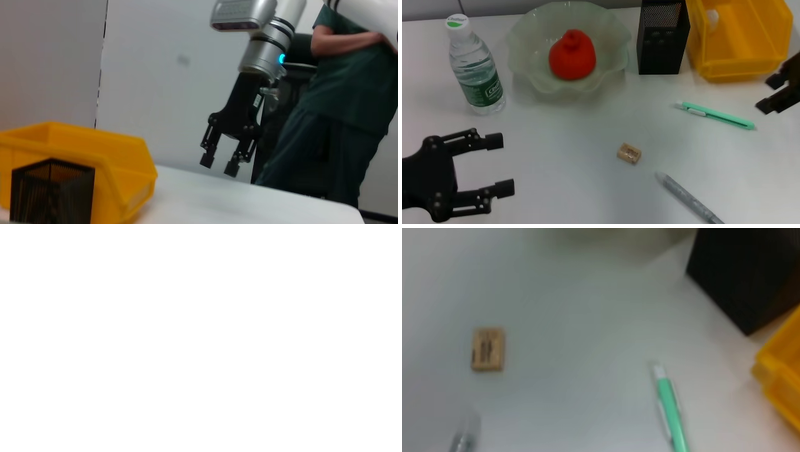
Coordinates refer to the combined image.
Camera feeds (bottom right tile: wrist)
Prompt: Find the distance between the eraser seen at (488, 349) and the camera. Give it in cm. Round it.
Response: 34 centimetres

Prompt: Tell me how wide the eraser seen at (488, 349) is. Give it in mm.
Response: 24 millimetres

